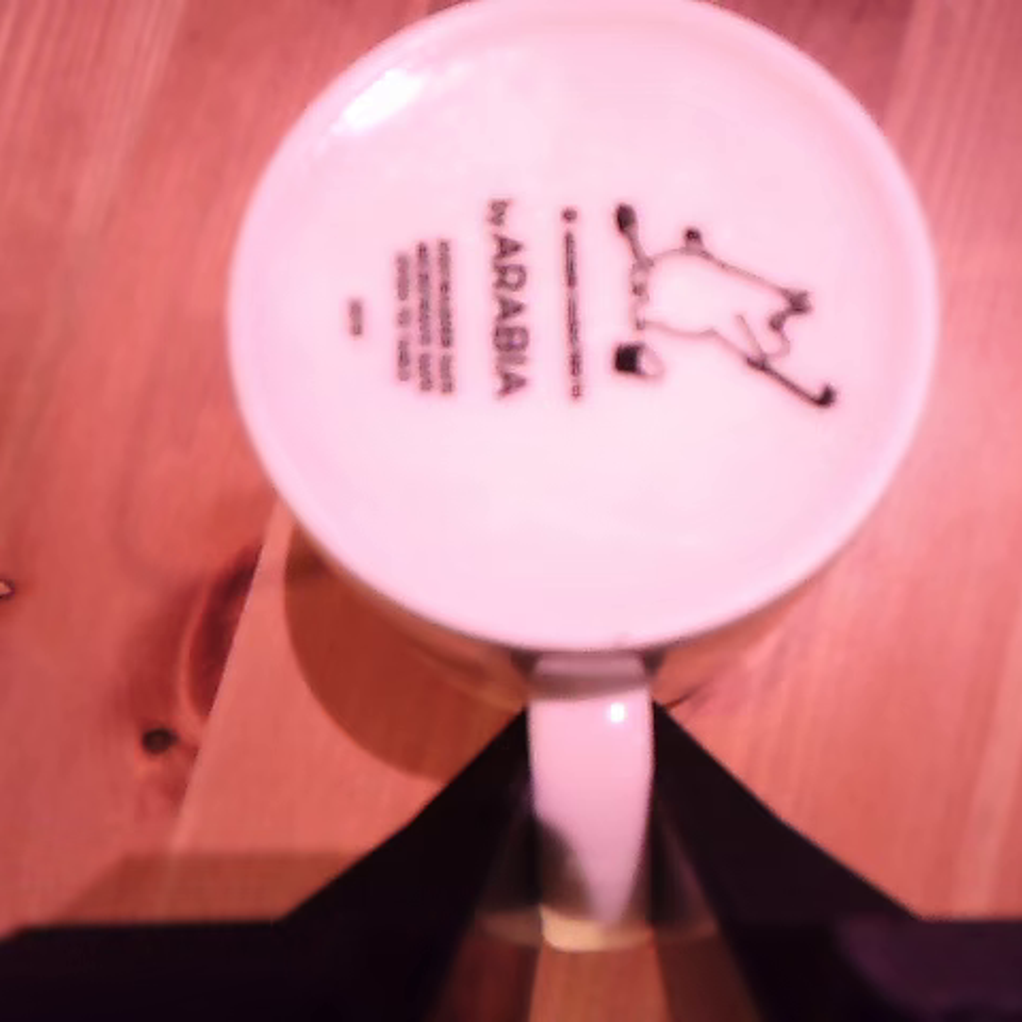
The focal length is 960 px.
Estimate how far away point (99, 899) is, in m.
0.18
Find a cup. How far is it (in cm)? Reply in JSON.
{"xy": [582, 275], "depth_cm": 9.8}
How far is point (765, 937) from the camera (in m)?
0.07
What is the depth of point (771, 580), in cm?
9.1
